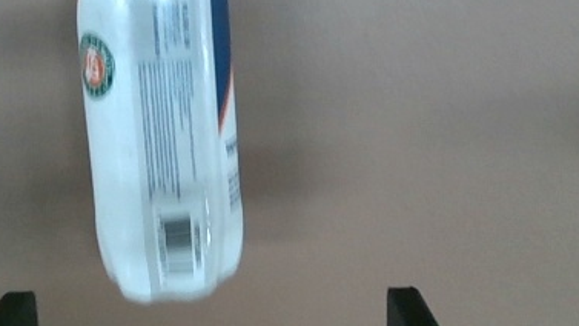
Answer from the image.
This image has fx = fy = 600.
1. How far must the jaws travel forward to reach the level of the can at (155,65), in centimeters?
8.1 cm
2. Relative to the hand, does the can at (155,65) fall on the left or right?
Left
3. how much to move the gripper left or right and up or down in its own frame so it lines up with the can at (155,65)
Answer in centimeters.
2.7 cm to the left, 5.8 cm up
